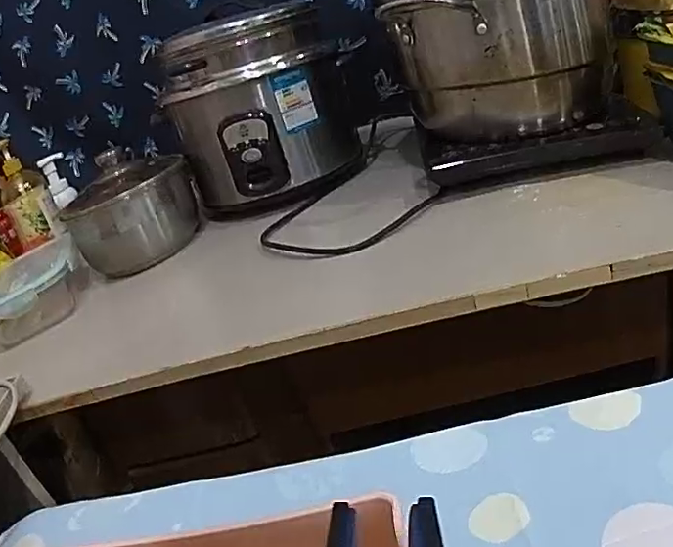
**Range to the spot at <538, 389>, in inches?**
Looks like 25.2 in.

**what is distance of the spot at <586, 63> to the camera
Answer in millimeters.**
About 613 mm.

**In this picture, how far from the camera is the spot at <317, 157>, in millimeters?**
Somewhere near 779 mm.

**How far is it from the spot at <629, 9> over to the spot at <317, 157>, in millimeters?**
That's roughly 462 mm.

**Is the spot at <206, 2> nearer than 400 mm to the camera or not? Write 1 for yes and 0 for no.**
0

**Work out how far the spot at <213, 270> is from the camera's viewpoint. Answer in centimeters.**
The depth is 68.8 cm.

